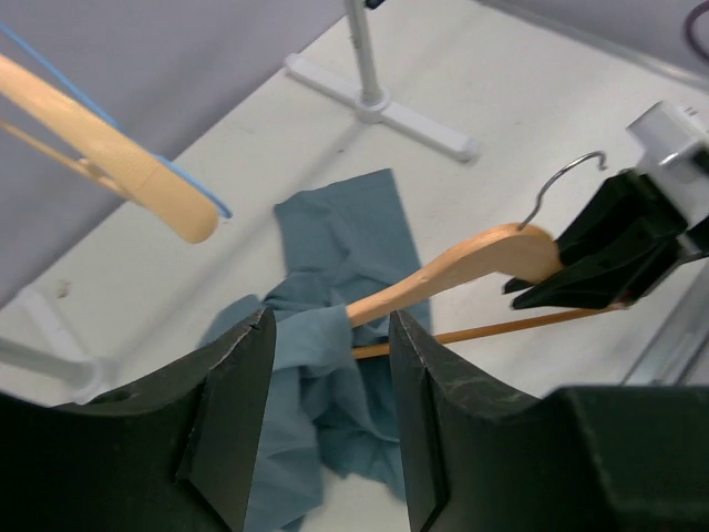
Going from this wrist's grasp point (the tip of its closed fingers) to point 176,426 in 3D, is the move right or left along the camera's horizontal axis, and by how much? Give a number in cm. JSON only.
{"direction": "left", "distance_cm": 2.2}

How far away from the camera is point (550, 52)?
692mm

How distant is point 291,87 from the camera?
0.749 metres

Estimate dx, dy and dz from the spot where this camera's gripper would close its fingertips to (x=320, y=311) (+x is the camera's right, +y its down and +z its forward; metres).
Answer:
(-0.014, 0.015, 0.176)

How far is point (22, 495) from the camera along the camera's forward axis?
0.137 ft

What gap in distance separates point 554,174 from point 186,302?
1.778 feet

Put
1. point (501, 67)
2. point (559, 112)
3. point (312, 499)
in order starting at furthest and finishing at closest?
point (501, 67)
point (559, 112)
point (312, 499)

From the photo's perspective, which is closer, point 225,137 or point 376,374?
point 376,374

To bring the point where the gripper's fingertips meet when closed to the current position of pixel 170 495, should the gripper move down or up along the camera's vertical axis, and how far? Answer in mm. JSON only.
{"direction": "down", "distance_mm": 19}

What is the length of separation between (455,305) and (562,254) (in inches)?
8.40

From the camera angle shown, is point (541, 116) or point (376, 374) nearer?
point (376, 374)

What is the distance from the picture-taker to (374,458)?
0.477 meters

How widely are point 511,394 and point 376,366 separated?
16.84 inches

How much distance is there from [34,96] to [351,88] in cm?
56.0

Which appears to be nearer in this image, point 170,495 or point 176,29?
point 170,495

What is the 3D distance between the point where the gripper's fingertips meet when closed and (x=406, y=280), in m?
0.165

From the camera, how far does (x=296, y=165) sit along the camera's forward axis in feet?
2.218

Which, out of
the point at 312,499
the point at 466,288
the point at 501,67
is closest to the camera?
the point at 312,499

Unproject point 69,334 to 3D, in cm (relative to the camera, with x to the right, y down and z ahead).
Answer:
(-38.2, 8.8, 59.5)

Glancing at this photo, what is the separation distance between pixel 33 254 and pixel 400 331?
0.722 m

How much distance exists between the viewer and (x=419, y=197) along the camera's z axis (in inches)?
24.35

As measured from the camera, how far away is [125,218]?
26.99 inches

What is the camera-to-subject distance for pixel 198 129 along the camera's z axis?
2.423ft

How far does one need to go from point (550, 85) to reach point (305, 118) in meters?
0.386

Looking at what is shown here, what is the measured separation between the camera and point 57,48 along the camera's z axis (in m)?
0.523

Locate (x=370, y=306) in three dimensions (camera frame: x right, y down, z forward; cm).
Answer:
(1.8, 2.6, 31.6)

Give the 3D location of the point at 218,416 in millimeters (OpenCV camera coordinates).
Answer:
(-26, 30, 90)
